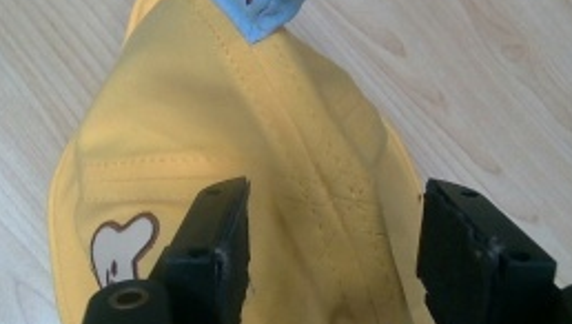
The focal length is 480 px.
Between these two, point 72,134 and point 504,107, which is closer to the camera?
point 72,134

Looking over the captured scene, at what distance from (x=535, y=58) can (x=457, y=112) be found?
0.064 meters

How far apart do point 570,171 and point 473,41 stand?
0.309 feet

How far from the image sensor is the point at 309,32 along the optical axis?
0.264m

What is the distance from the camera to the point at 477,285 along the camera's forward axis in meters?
0.077

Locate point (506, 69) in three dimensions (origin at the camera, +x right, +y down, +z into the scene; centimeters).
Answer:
(12.8, -5.3, 28.3)

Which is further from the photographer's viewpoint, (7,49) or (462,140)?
(462,140)

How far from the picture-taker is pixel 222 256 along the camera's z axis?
0.251ft

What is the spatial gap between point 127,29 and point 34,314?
0.141 meters

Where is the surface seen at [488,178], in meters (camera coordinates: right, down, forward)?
(0.112, 0.009, 0.265)

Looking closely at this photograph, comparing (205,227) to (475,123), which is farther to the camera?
(475,123)

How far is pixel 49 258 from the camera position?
213mm

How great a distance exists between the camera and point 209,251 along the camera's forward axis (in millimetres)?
75

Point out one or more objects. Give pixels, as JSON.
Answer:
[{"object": "hat", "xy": [284, 231]}]

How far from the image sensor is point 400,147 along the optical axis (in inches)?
10.05

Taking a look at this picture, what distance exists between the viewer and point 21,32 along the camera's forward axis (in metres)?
0.236

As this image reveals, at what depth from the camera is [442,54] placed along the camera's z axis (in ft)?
0.909
